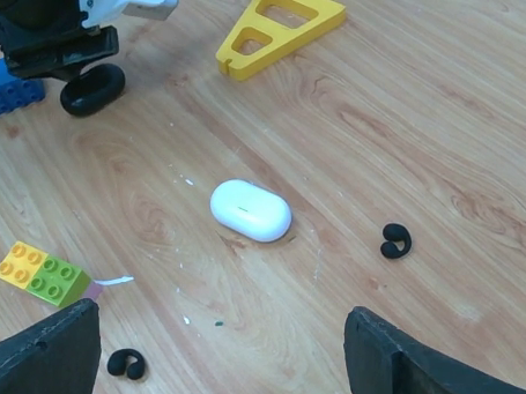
Say the small black earbud at (394, 232) is blown rightward. Does it drift toward the middle or the edge of the image?
A: the middle
B: the edge
B

Suppose the small black earbud at (394, 232) moved straight down the image without any sideways drift. Would it end up in the left half of the frame?
A: yes
B: no
B

